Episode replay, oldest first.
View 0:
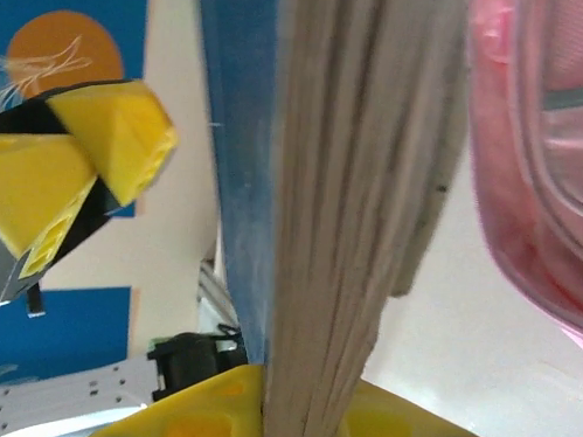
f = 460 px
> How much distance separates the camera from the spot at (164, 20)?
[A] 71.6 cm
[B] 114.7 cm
A
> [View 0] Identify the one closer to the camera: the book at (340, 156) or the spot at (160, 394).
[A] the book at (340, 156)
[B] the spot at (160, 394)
A
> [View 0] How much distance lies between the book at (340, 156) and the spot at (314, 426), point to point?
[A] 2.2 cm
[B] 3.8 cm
B
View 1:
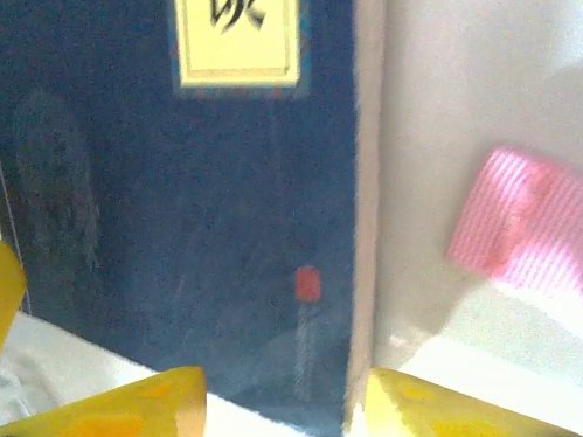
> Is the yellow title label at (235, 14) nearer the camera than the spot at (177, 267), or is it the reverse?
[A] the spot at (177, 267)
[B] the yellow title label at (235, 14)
B
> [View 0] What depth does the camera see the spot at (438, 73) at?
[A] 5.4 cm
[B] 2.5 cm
A
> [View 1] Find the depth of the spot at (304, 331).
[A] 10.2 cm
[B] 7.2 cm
A
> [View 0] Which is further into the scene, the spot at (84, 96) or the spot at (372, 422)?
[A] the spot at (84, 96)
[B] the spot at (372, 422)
A
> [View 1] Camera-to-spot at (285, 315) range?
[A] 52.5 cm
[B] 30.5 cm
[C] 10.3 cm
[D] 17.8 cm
C
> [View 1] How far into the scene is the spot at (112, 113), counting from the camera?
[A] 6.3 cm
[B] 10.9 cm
B
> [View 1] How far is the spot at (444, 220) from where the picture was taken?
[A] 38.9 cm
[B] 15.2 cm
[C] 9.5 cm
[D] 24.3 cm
C
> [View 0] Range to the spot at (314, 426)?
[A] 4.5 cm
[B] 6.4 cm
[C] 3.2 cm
B
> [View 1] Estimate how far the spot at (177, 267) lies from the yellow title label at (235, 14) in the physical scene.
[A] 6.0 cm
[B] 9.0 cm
A
